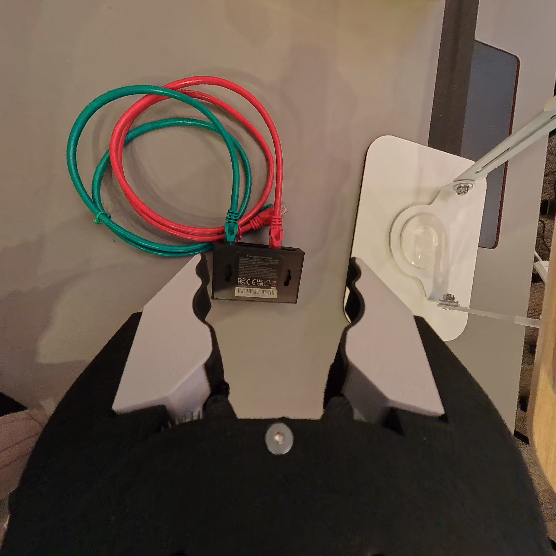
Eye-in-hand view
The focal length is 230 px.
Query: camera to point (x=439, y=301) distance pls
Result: ~0.26 m
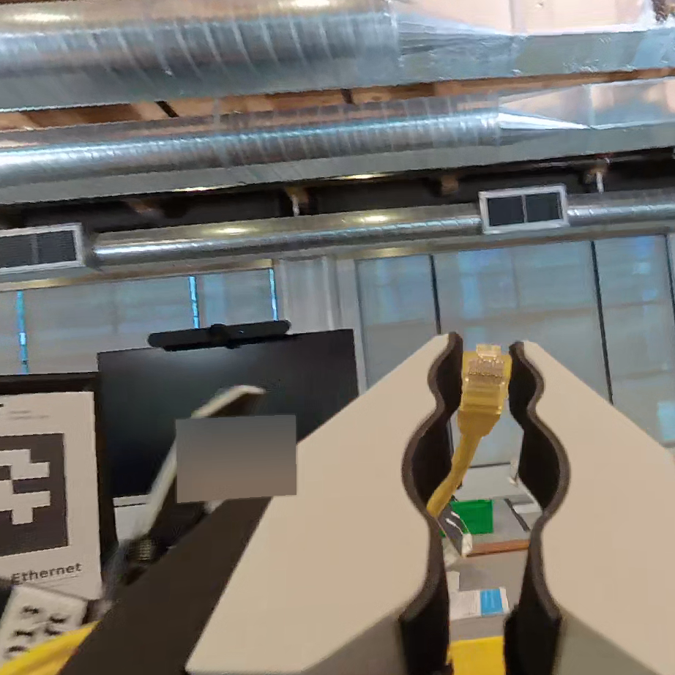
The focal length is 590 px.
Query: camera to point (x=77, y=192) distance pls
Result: ~4.08 m
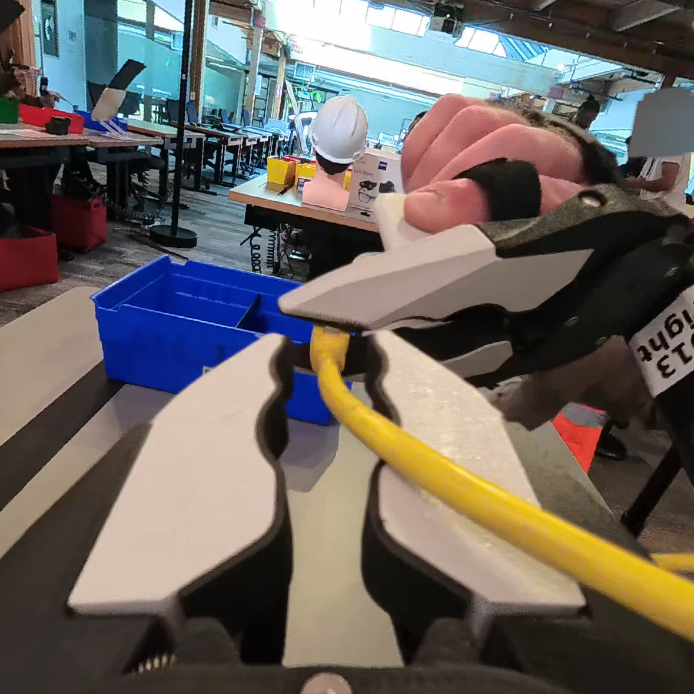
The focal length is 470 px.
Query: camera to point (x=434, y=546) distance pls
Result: ~0.07 m
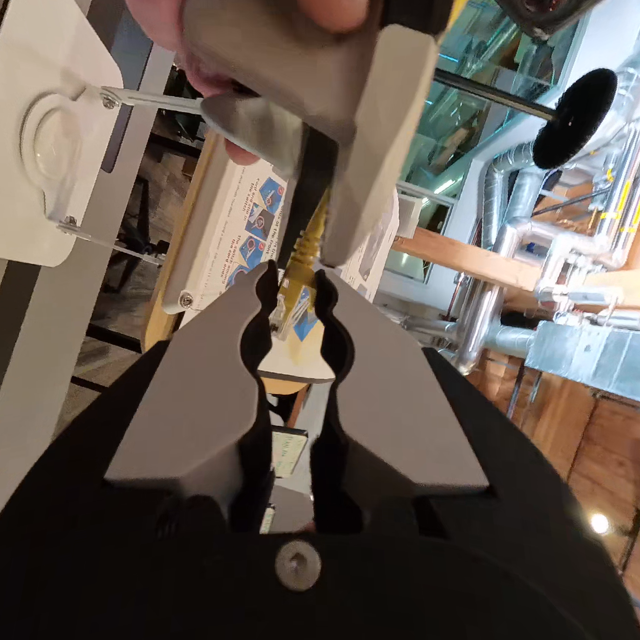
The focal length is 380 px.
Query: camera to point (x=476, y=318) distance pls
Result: ~3.08 m
